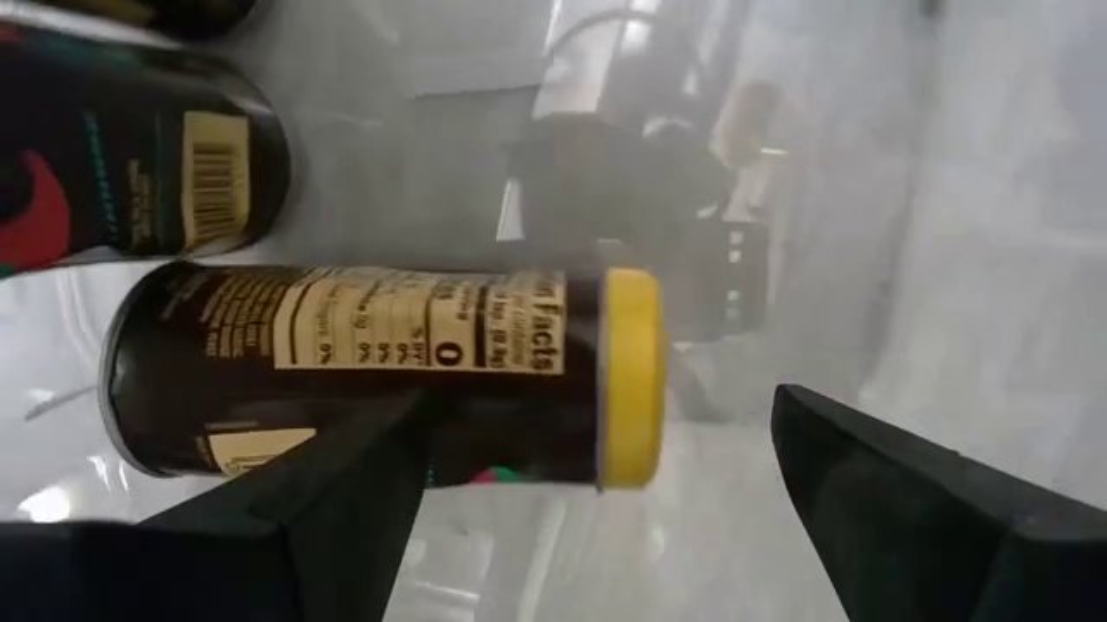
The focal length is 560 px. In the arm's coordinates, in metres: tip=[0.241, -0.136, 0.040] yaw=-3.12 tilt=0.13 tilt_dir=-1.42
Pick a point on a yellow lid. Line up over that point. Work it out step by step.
Yellow lid: pixel (632, 374)
Going straight down, the gripper lands at: (609, 413)
Error right in the image ≈ 0.004 m
Error up in the image ≈ 0.008 m
Image right, in the arm's axes = (cos(yaw), sin(yaw)) = (cos(-3.12), sin(-3.12)) = (-1.000, -0.022)
Image up, in the arm's axes = (-sin(yaw), cos(yaw)) = (0.022, -1.000)
Move = error right × image right + error up × image up = 0.004 × (-1.000, -0.022) + 0.008 × (0.022, -1.000) = (-0.004, -0.008) m
New position = tip + move = (0.241, -0.136) + (-0.004, -0.008) = (0.237, -0.144) m
Distance to move = √((-0.004)² + (-0.008)²) = 0.009 m
Lined up already (within 0.02 m)? 0.009 < 0.02, so yes
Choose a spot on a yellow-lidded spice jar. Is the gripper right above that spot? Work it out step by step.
Yellow-lidded spice jar: pixel (383, 374)
Going straight down, the gripper lands at: (609, 413)
Error right in the image ≈ -0.044 m
Error up in the image ≈ 0.008 m
Image right, in the arm's axes = (cos(yaw), sin(yaw)) = (cos(-3.12), sin(-3.12)) = (-1.000, -0.022)
Image up, in the arm's axes = (-sin(yaw), cos(yaw)) = (0.022, -1.000)
Move = error right × image right + error up × image up = -0.044 × (-1.000, -0.022) + 0.008 × (0.022, -1.000) = (0.044, -0.007) m
New position = tip + move = (0.241, -0.136) + (0.044, -0.007) = (0.285, -0.143) m
Distance to move = √(0.044² + (-0.007)²) = 0.045 m
Lined up (within 0.02 m)? 0.045 ≥ 0.02, so no
